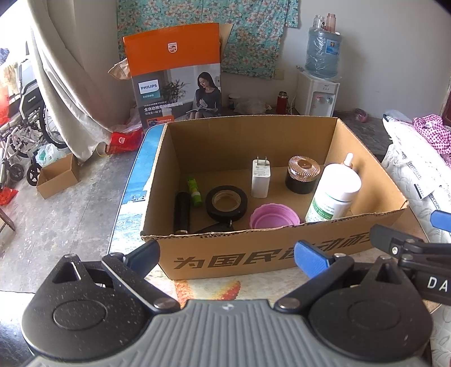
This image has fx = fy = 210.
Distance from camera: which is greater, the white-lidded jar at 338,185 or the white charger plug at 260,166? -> the white charger plug
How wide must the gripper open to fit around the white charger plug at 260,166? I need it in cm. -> approximately 2.8 cm
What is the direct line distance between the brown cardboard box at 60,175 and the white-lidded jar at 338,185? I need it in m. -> approximately 1.384 m
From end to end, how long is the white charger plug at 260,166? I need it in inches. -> approximately 2.5 in
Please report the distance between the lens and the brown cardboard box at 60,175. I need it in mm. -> approximately 986 mm
